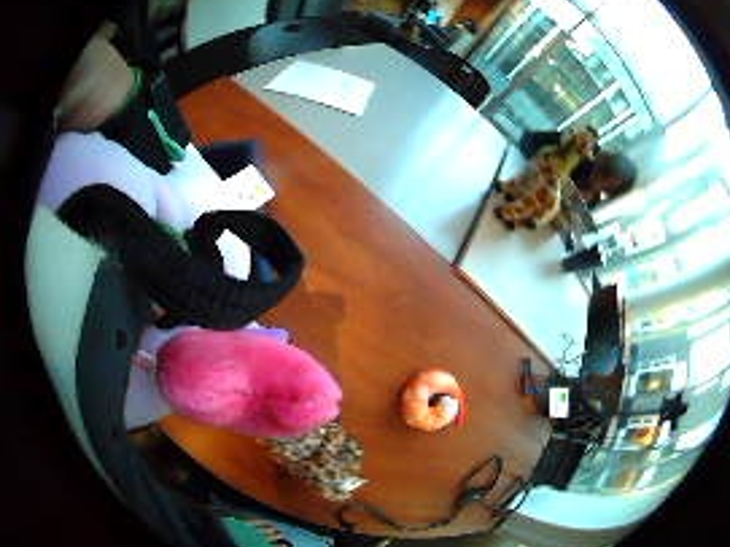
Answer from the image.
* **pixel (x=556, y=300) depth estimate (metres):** 0.538
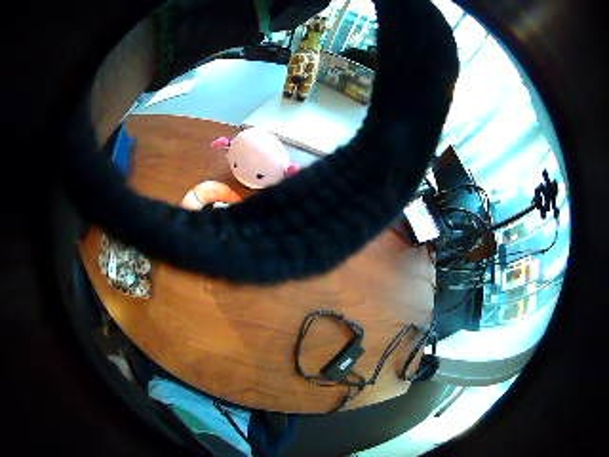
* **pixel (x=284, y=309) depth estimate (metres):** 0.228
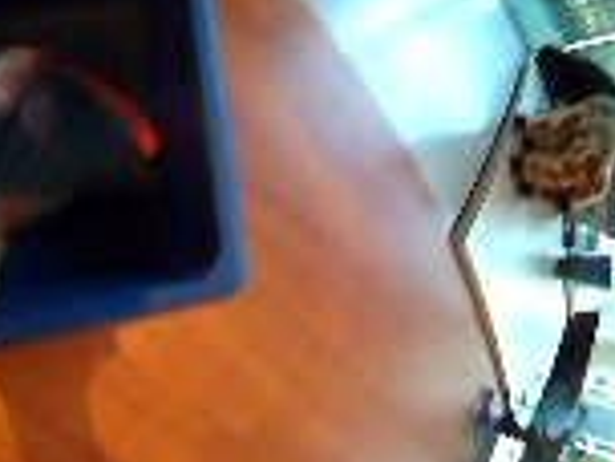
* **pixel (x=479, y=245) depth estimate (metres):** 0.438
